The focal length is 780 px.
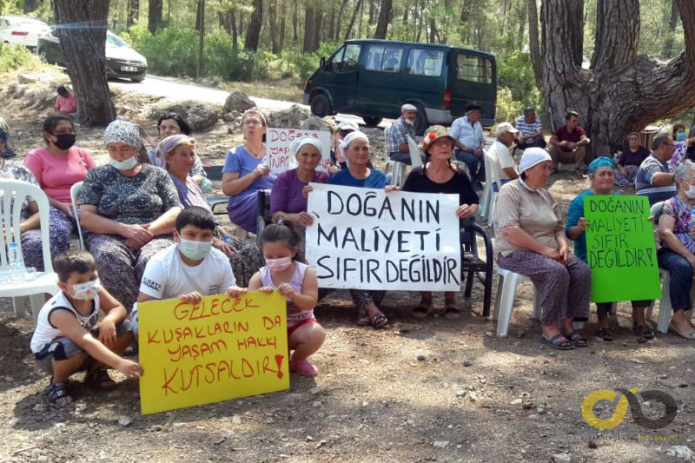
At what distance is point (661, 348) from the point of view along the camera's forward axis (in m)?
5.39

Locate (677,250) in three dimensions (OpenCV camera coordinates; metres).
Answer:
(2.45, 0.14, 5.79)

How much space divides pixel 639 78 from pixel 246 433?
10881mm

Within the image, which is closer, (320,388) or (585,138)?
(320,388)

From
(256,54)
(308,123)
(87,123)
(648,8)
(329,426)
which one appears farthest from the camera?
(648,8)

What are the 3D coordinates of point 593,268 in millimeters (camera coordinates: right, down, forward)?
(1783, 270, 5641)

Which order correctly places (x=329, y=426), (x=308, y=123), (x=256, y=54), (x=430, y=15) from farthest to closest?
(x=430, y=15) > (x=256, y=54) > (x=308, y=123) > (x=329, y=426)

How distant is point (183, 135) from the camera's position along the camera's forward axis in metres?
5.76

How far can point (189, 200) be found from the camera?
5.67 meters

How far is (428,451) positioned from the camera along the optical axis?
370cm

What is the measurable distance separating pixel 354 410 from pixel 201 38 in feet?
75.6

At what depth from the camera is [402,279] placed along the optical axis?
5.71 meters

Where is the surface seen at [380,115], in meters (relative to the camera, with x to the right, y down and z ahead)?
(0.71, -2.54, 17.09)

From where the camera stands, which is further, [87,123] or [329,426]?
[87,123]

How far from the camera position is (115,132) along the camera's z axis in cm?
511

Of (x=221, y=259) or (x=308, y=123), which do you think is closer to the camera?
(x=221, y=259)

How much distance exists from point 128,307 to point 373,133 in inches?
459

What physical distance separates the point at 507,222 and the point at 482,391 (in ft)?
4.89

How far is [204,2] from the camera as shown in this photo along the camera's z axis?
2742cm

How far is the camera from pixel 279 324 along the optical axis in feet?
14.1

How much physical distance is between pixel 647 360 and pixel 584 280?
694mm

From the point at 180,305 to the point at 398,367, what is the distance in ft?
4.82

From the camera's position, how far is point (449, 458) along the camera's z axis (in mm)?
3627
